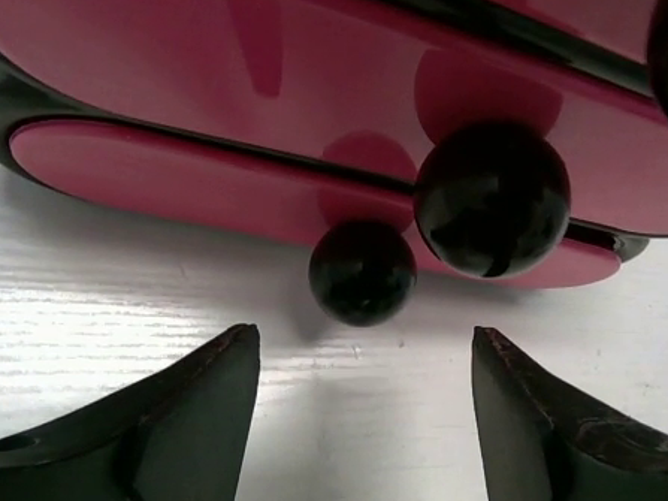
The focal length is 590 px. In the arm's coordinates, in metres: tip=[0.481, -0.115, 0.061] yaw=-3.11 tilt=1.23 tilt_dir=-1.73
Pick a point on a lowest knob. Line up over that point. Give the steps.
Lowest knob: pixel (363, 269)
Where the gripper would land: (362, 339)
Offset right in the image ≈ -0.002 m
Offset up in the image ≈ 0.016 m
Image right, in the arm's axes = (cos(yaw), sin(yaw)) = (cos(-3.11), sin(-3.11)) = (-1.000, -0.032)
Image up, in the arm's axes = (-sin(yaw), cos(yaw)) = (0.032, -1.000)
Move = offset right × image right + offset up × image up = -0.002 × (-1.000, -0.032) + 0.016 × (0.032, -1.000) = (0.003, -0.016) m
Target = tip + move = (0.481, -0.115) + (0.003, -0.016) = (0.484, -0.131) m
Distance to move = √(0.003² + (-0.016)²) = 0.016 m
Lined up before the move (within 0.02 m)? 0.016 < 0.02, so yes
